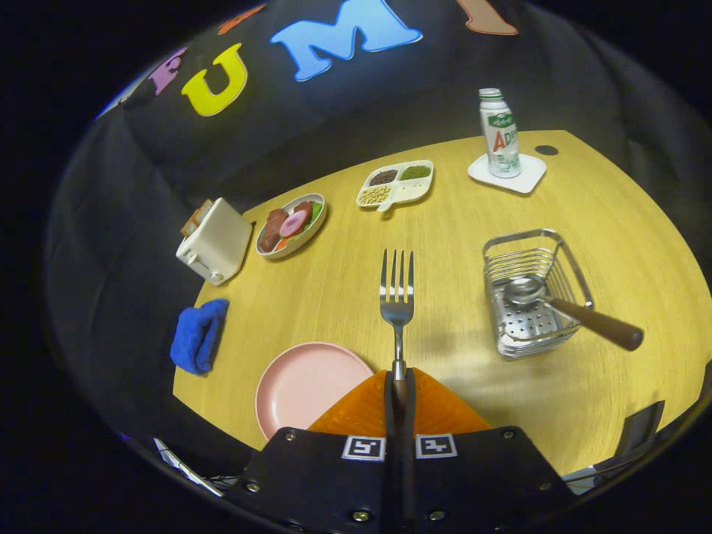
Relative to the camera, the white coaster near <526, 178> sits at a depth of 33.0 cm.
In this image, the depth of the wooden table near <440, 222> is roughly 36.9 cm.
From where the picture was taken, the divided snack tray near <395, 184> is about 48.5 cm away.
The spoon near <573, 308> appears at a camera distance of 10.9 cm.
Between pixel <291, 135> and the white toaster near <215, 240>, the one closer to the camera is the white toaster near <215, 240>.
